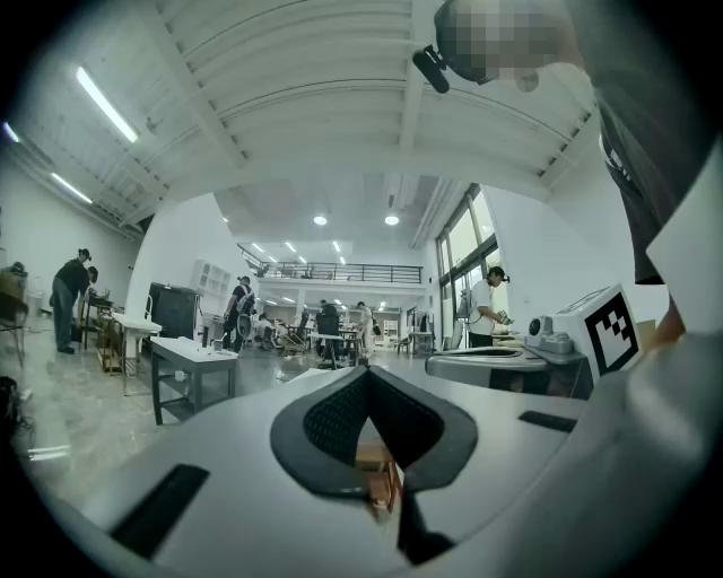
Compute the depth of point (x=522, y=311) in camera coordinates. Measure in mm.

1963 mm, roughly.

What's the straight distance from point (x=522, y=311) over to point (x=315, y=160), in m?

They're about 3.306 m apart.

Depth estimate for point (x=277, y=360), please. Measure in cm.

Depth: 312.2 cm.

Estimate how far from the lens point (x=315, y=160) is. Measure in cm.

146.7 cm or so.

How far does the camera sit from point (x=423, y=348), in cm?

It's about 502.1 cm away.

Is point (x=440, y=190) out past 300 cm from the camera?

yes

